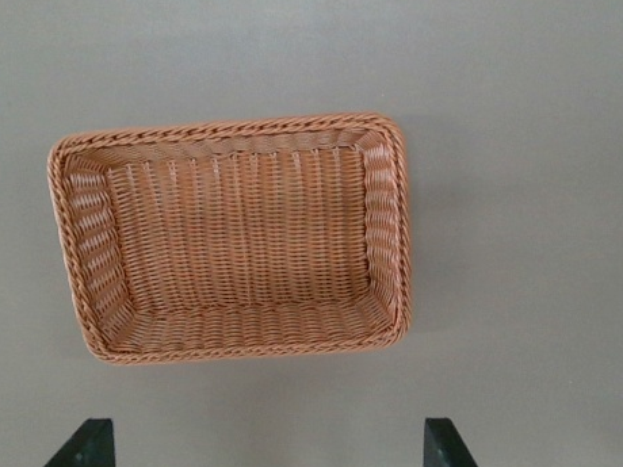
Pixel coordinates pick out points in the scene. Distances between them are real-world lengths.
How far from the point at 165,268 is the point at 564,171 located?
0.448 meters

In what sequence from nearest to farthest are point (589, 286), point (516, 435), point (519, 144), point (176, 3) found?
point (176, 3) < point (519, 144) < point (589, 286) < point (516, 435)

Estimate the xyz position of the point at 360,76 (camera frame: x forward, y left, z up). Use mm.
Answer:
(537, -50, 161)

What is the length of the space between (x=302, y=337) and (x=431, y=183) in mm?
215

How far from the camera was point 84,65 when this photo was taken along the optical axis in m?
0.527

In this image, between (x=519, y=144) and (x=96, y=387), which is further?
(x=96, y=387)

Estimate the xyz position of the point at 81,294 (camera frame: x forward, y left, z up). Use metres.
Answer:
(0.527, 0.233, -0.062)

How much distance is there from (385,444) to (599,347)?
0.282 meters

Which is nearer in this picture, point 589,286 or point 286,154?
point 286,154

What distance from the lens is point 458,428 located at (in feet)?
2.127

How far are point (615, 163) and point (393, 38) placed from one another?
0.275 metres

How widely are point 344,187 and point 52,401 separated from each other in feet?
1.431

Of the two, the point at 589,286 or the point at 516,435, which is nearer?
the point at 589,286

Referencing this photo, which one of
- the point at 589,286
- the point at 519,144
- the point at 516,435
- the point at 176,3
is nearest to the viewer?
the point at 176,3

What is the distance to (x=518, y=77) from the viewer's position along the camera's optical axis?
0.540 meters

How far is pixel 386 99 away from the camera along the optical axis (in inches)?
21.38

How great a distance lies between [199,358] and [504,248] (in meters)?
0.354

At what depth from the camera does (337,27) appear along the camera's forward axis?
0.523 metres

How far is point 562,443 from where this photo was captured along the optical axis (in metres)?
0.657

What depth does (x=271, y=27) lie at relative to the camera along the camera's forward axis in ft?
1.713

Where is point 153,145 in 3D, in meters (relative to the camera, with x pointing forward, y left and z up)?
(0.507, 0.153, 0.086)

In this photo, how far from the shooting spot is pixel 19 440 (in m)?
0.641

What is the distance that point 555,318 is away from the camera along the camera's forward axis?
612 millimetres
